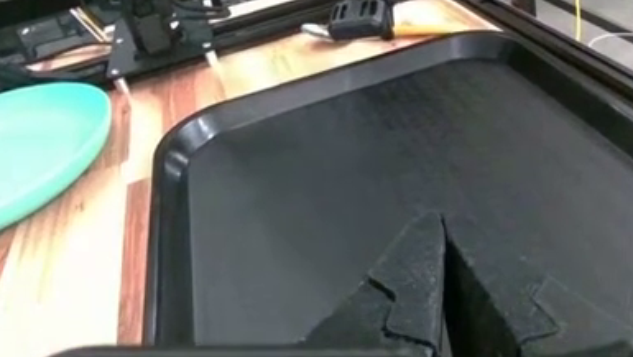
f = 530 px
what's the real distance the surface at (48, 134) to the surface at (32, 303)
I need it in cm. 24.2 centimetres
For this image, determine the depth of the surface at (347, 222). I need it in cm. 38.2 centimetres
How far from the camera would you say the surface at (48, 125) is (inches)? 23.5 inches
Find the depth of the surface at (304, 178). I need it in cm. 43.4 centimetres
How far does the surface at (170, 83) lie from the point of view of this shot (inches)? 25.3 inches
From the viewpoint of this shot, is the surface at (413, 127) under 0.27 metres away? no
